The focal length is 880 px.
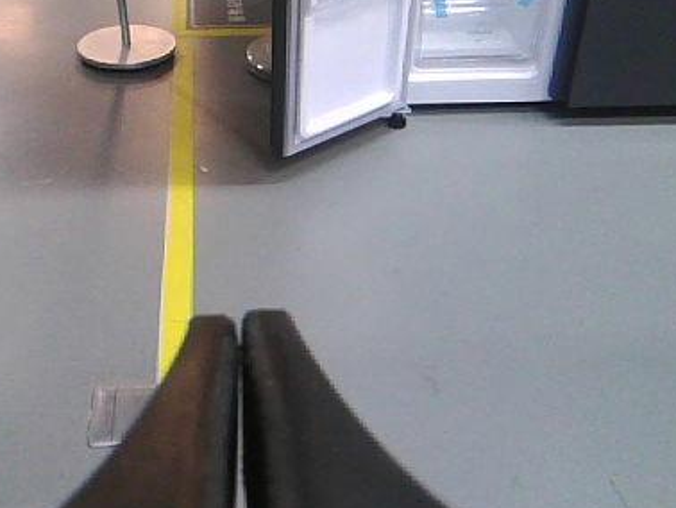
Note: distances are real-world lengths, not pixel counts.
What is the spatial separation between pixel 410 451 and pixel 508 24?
1167 millimetres

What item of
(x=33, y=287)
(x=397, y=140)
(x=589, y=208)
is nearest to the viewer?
(x=33, y=287)

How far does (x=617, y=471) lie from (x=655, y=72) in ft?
3.608

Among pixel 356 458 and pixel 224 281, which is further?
pixel 224 281

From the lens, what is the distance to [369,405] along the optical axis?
1.352 metres

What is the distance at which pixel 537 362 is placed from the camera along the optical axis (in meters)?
1.450

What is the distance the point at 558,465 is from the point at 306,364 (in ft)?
4.084

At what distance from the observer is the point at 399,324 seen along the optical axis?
4.924 feet

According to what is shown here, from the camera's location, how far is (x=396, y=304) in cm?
153.9

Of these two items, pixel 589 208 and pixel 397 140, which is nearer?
pixel 589 208

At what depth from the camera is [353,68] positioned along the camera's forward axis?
72.70 inches

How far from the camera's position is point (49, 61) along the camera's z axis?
228.8 centimetres

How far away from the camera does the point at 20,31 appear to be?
2448mm

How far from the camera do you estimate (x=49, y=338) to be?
1.417m

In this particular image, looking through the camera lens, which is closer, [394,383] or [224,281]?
[394,383]

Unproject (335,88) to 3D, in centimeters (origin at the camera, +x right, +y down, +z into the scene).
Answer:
(-0.4, -34.4, 183.6)

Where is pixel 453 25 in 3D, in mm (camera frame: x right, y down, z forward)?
(269, -529, 2057)

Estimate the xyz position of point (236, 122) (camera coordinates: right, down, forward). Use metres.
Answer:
(-0.235, -0.306, 2.047)

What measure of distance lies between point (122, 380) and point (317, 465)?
4.343 ft

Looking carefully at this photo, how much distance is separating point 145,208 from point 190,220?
10.3cm

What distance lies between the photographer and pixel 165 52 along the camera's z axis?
7.496 feet

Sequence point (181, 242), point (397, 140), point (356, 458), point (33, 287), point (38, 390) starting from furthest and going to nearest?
point (397, 140) > point (181, 242) > point (33, 287) > point (38, 390) > point (356, 458)

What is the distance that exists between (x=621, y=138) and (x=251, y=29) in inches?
41.89
